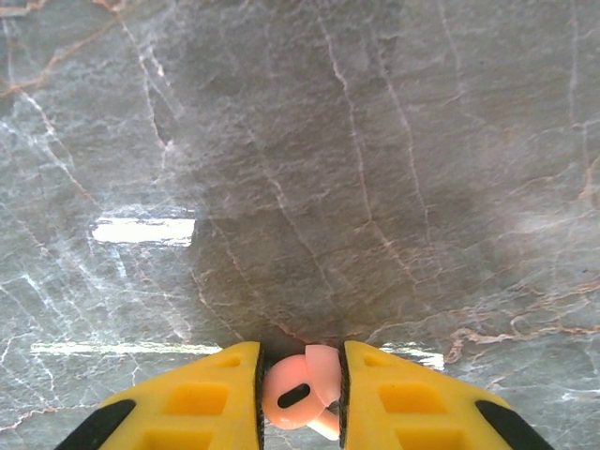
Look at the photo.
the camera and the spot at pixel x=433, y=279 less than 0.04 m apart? No
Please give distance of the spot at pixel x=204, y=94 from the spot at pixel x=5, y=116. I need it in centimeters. The distance is about 4 cm.
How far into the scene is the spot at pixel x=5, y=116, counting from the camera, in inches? I'd estimate 3 in.
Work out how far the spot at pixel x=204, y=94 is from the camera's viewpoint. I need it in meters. Approximately 0.07 m.
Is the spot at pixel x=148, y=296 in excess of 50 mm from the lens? Yes
